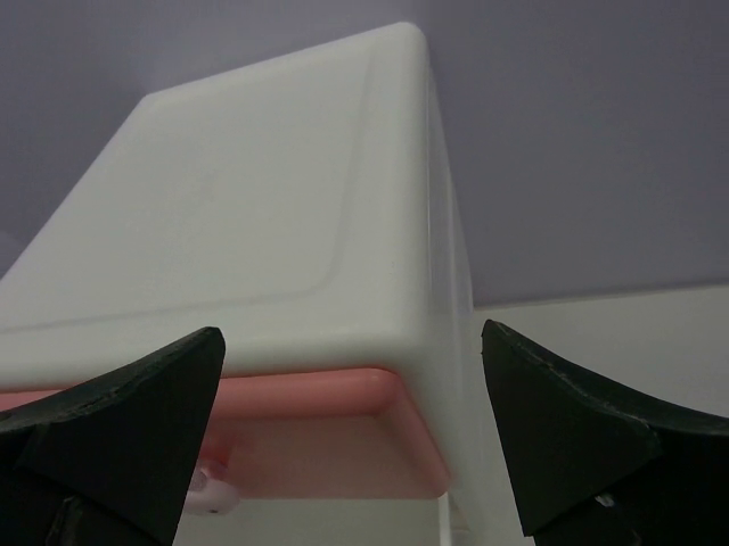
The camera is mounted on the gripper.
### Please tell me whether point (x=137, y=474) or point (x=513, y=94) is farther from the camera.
point (x=513, y=94)

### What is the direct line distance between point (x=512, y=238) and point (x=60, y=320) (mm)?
535

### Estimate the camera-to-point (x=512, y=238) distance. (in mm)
631

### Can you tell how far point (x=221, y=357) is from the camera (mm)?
148

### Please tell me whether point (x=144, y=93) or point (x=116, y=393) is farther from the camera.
point (x=144, y=93)

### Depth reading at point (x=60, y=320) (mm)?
278

